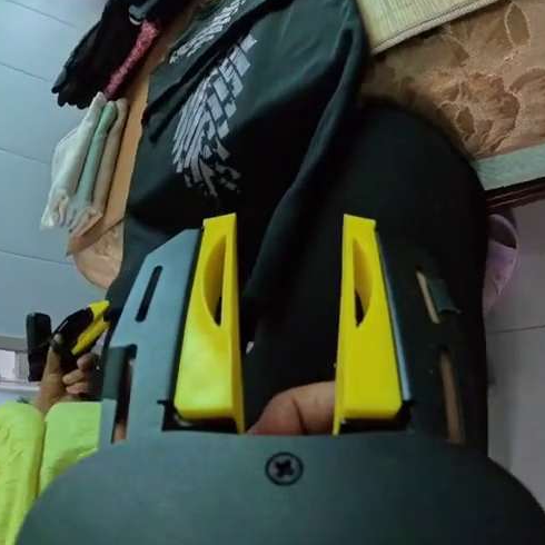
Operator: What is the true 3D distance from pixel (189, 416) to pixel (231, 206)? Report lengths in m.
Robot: Somewhere around 0.427 m.
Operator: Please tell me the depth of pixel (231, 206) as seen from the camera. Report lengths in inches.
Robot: Somewhere near 18.5 in.
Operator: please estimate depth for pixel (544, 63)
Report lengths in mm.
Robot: About 164 mm from the camera.
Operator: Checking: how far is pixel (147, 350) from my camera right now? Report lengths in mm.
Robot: Looks like 75 mm.
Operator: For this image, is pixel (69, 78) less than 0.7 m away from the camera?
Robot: Nope
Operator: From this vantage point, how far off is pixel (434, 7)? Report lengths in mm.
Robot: 192 mm.
